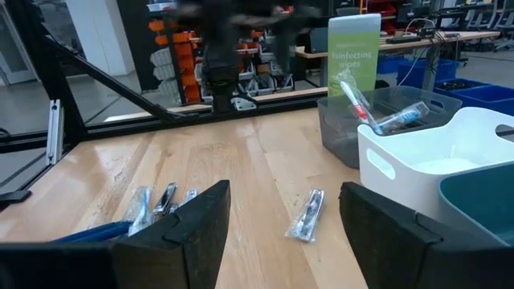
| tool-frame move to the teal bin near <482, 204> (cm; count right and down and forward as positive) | 20.6, 8.5, 11.9 |
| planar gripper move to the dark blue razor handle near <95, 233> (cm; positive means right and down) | -20.7, 15.2 |
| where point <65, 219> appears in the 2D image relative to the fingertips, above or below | below |
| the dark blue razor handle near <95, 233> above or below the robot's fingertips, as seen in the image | below |
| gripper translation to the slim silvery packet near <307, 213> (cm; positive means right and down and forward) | 5.1, 13.7, 18.1 |
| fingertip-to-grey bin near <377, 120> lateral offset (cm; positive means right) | 18.5 |
